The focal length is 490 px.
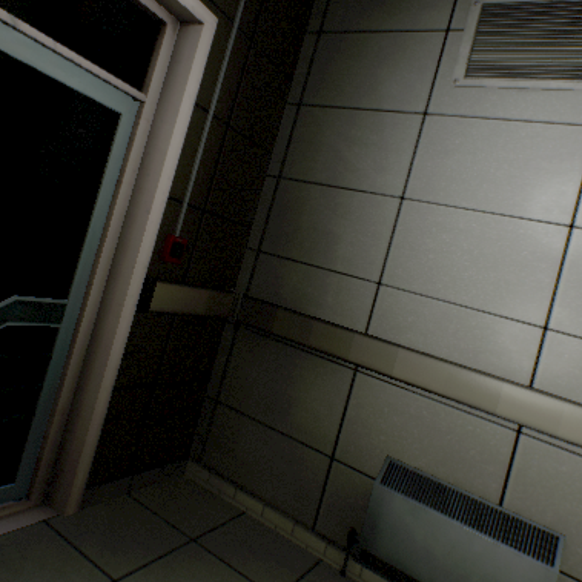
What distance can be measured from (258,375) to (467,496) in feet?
4.14

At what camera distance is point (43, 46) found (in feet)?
6.06

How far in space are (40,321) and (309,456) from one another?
1.58m

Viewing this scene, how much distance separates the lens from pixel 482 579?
226cm

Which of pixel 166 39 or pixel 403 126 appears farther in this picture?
pixel 403 126

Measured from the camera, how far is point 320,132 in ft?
9.74

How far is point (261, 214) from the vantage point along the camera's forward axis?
311cm

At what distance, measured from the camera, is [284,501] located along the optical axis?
2.87 m

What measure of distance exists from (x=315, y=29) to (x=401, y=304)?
6.08 ft

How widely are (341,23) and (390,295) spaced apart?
68.5 inches

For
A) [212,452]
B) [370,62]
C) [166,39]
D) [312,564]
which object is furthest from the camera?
[212,452]

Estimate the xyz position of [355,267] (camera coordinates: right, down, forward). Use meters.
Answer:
(0.36, -0.14, 2.79)

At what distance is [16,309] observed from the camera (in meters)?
2.07

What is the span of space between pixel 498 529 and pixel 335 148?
6.86ft

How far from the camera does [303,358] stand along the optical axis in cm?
289

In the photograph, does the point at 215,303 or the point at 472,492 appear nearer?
the point at 472,492

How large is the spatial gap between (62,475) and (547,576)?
7.13 feet

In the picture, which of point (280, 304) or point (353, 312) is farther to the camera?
point (280, 304)

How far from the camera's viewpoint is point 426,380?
2.52m

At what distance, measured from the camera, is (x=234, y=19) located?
2.49 m

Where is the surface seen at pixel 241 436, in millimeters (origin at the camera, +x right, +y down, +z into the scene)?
(-303, 860, 3038)

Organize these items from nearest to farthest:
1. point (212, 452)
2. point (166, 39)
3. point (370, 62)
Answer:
1. point (166, 39)
2. point (370, 62)
3. point (212, 452)

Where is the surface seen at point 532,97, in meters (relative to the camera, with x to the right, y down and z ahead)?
(1.20, -0.98, 2.43)
